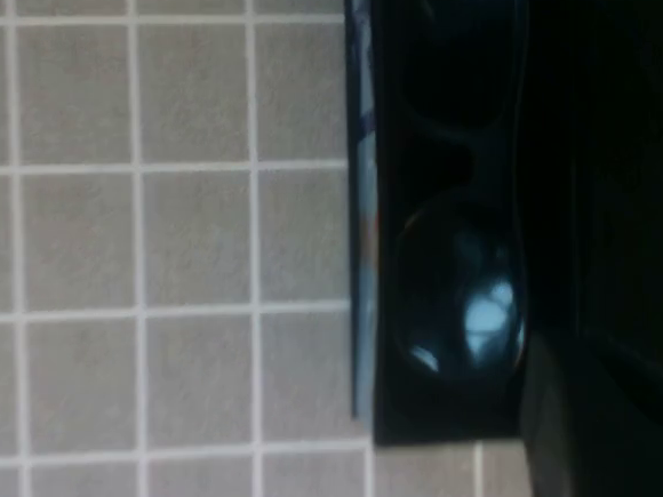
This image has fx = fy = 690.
### Compute the depth of the spot at pixel (246, 483) in camera coordinates.
roughly 9.6 inches

### What's the distance from my viewpoint to the spot at pixel (590, 369)?
roughly 3.9 inches

### Could you work out the distance between the spot at pixel (487, 375) and the spot at pixel (135, 135)?
roughly 5.4 inches

### Please give distance of the spot at pixel (246, 483) from the spot at pixel (290, 225).
roughly 3.7 inches

### What's the range from the camera to the spot at pixel (135, 135)?
roughly 9.1 inches

### Camera distance of the spot at pixel (487, 375)?
roughly 8.2 inches

### Estimate depth: the spot at pixel (321, 159).
roughly 9.4 inches

